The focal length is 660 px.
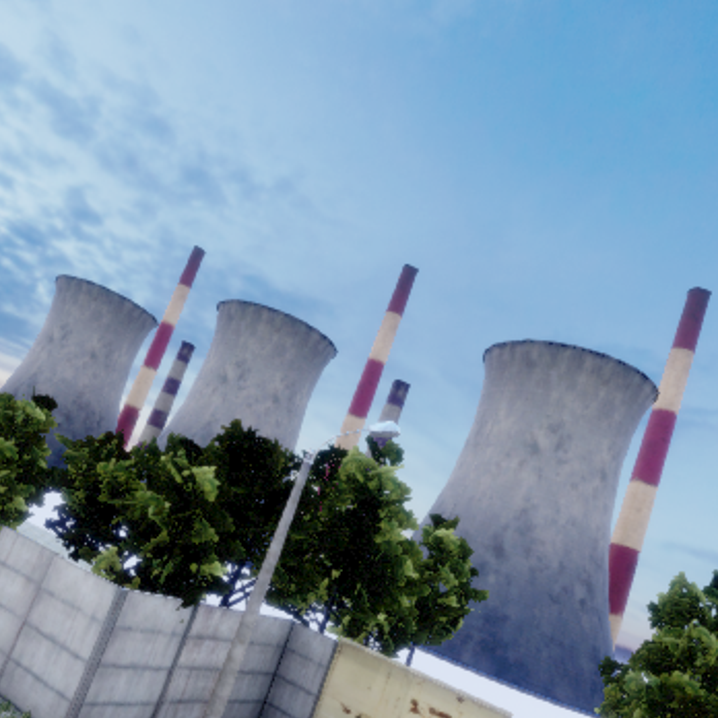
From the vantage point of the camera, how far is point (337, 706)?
65.7 feet

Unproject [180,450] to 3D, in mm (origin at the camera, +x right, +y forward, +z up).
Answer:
(-5643, 19928, -2978)

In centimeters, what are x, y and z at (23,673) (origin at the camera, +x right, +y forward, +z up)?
(-843, 1492, -793)

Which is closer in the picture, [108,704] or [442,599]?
[108,704]

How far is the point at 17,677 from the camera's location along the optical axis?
14943 mm

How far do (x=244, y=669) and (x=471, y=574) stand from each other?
61.2 ft

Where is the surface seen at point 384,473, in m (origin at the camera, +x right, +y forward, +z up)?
(0.96, 27.68, -5.03)

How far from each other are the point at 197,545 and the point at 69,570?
3933 mm

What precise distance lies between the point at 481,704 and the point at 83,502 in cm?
1422

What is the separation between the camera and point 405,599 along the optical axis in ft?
99.8

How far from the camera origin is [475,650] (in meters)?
74.4

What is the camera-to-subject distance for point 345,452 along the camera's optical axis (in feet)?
78.7

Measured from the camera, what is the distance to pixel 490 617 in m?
77.1

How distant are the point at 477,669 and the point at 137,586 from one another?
65.5 meters

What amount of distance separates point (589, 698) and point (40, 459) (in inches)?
2925

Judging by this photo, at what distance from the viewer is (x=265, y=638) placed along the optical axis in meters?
20.5

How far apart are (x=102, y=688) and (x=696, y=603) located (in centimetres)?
2703

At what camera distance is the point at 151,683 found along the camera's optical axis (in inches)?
633

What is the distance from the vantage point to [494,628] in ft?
250
